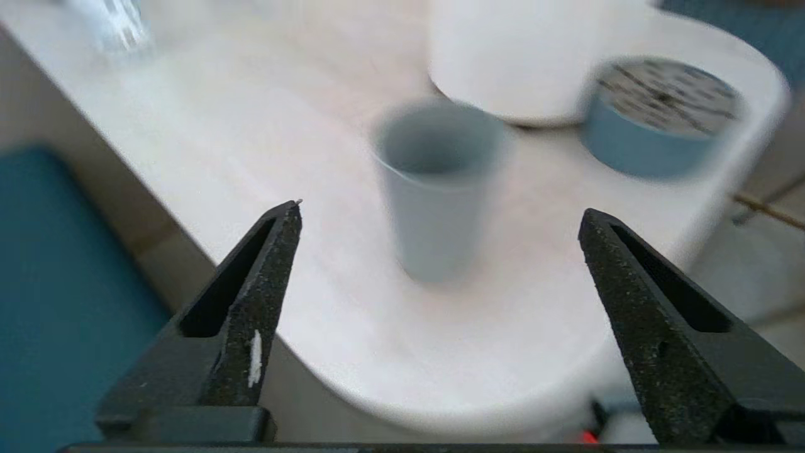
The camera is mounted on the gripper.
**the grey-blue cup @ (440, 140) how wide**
About 6.2 cm.

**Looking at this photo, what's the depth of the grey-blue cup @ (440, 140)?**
Close to 27.4 cm.

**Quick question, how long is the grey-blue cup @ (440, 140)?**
That's around 12.4 cm.

